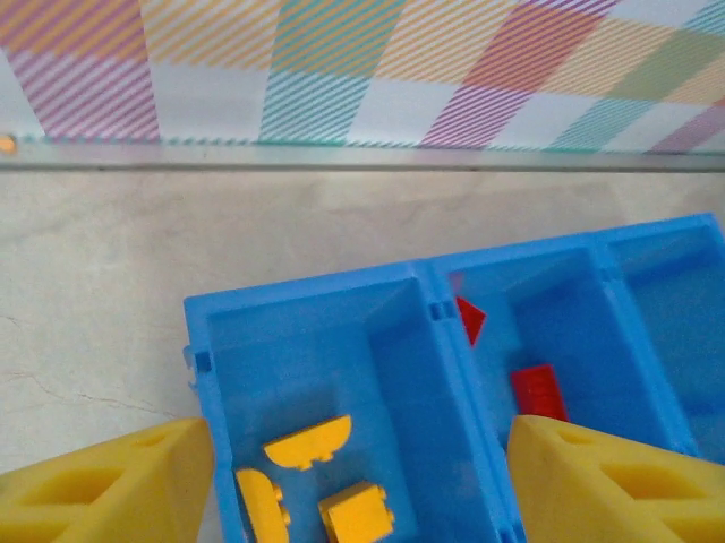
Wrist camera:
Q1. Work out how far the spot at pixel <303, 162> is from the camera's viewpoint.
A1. About 44.0 cm.

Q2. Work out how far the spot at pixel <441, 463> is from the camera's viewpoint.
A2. About 29.4 cm.

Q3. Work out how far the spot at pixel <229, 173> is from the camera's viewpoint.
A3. About 39.4 cm.

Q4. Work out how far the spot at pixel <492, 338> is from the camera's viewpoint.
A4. About 41.6 cm.

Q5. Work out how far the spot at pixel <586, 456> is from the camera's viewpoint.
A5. About 7.0 cm.

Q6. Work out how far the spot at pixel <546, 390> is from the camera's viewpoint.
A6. About 38.9 cm.

